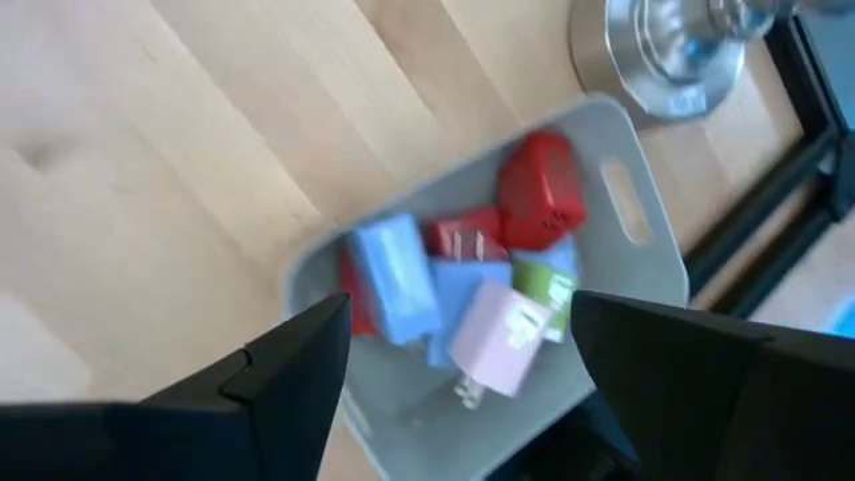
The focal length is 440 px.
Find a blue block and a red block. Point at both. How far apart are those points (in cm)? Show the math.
Blue block: pixel (384, 242), depth ~ 20.3 cm
Red block: pixel (541, 205), depth ~ 23.5 cm
Difference across the image ~ 8.5 cm
Depth difference = 23.5 - 20.3 = 3.2 cm
Straight-line distance = sqrt(difference across the image**2 + depth difference**2) = sqrt(8.5**2 + 3.2**2) = 9.1 cm
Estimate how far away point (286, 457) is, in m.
0.069
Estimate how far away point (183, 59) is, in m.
0.229
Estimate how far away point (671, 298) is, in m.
0.251
